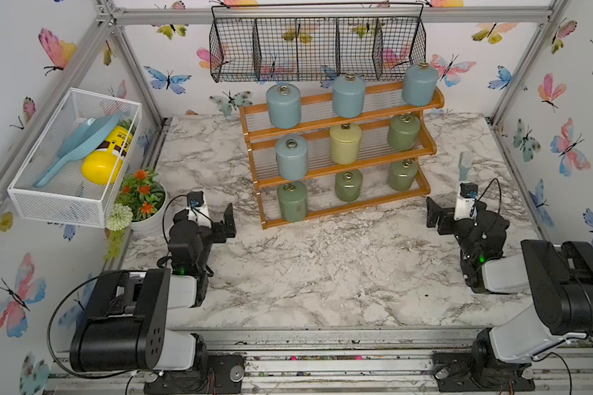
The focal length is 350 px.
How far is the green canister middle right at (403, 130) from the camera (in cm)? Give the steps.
Real span ~ 9.2 cm
Edges: (403, 112), (403, 147)
Apparent span = 147 - 112 = 35 px
Distance from the camera = focal length * real span / apparent span = 350 * 9.2 / 35 = 92.0 cm
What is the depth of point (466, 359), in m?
0.765
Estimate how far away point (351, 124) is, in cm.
88.6
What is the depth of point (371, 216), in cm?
99.8
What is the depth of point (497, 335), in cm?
65.0
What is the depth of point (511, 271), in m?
0.617
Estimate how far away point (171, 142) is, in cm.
118.6
